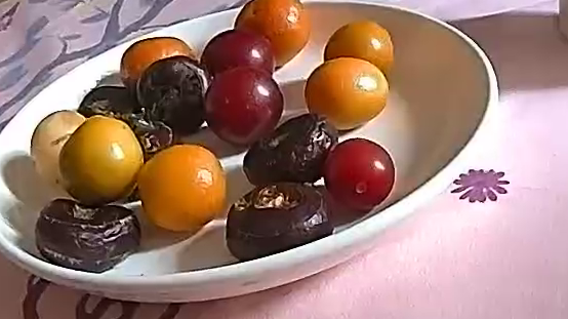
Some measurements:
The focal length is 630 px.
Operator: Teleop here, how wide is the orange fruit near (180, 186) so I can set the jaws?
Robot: 36 mm.
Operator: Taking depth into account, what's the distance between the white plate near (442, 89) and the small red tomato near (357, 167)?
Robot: 91 mm.
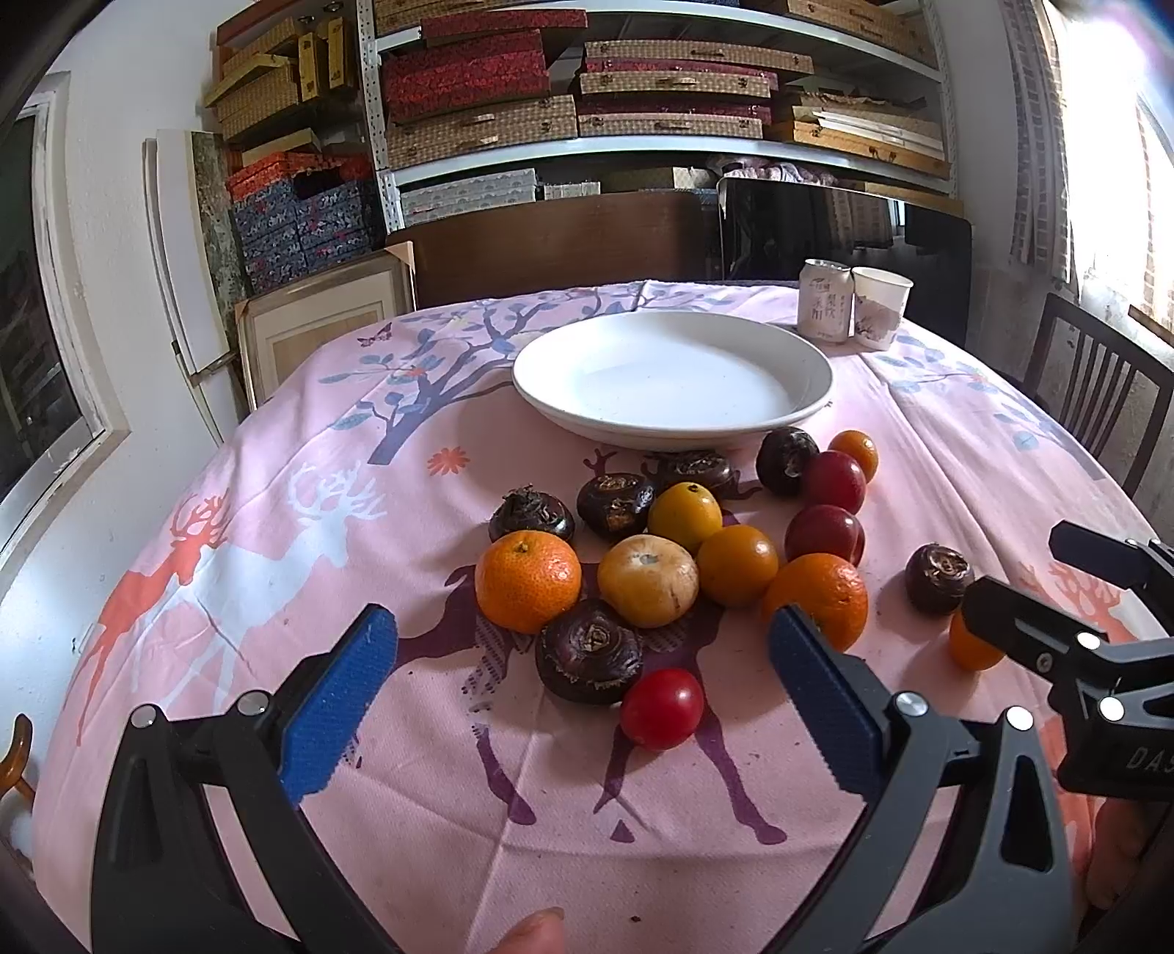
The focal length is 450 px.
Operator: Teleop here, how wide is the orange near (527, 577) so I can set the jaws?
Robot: 46 mm.
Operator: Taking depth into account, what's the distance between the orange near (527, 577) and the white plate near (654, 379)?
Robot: 246 mm.
